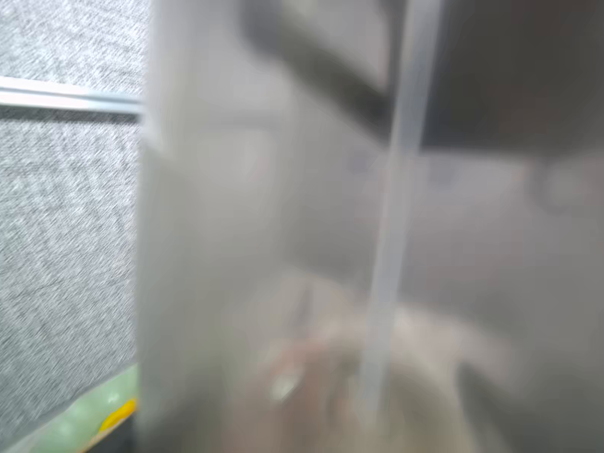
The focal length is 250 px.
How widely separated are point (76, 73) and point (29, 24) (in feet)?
0.197

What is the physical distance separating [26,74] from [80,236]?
22.5cm

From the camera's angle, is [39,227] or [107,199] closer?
[39,227]

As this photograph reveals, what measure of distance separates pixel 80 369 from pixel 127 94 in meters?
0.470

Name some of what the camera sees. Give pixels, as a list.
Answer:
- grey bottle wall (248, 234)

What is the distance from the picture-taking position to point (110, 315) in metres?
0.520

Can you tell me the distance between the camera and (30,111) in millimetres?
396

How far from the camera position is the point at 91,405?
0.403 meters

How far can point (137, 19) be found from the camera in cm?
47.8

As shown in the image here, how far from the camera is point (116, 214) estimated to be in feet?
1.654

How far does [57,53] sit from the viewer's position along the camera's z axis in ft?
1.338

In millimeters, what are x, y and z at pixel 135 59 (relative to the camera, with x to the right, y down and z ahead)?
(-296, -282, 488)

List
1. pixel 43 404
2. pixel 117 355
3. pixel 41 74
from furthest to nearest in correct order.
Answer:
pixel 117 355 → pixel 43 404 → pixel 41 74

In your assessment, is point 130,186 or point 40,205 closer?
point 40,205

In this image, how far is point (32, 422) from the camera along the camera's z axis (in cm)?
44.6

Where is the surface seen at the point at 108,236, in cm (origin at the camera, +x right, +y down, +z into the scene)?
(-35.4, 1.8, 50.0)

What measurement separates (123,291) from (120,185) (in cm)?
19.7

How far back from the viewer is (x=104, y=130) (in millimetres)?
467
